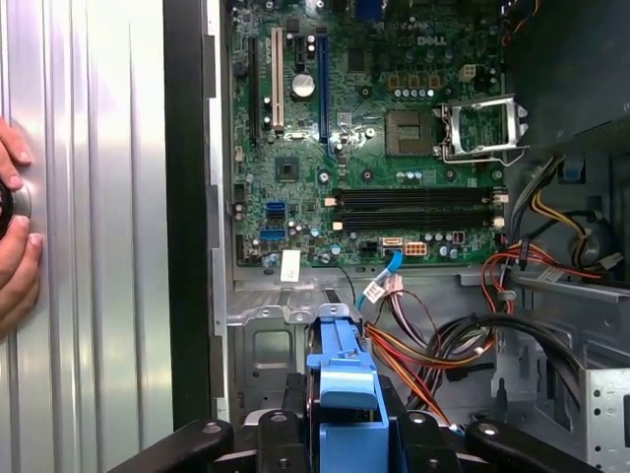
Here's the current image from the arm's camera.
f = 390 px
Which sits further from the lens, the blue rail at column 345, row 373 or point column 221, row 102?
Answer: Point column 221, row 102.
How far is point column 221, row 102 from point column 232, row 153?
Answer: They're about 5.8 inches apart.
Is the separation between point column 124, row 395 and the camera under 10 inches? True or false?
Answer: False.
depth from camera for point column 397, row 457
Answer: The camera is 4.4 inches from point column 397, row 457.
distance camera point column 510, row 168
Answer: The depth is 14.3 inches.
